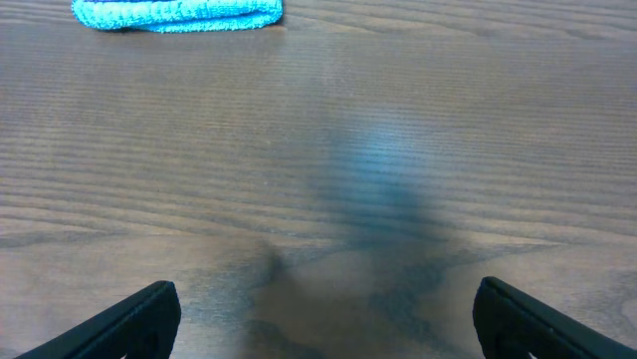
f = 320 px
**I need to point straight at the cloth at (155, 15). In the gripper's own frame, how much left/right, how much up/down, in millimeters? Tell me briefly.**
Go 129 millimeters to the left and 77 millimeters up.

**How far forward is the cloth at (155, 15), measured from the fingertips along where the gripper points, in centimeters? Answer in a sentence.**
The remaining forward travel before the fingers are even with the cloth at (155, 15) is 21 centimeters.

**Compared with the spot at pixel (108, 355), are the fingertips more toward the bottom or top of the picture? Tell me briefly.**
The fingertips are nearer the top of the picture than the spot at pixel (108, 355).

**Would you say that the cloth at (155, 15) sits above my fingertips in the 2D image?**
Yes.

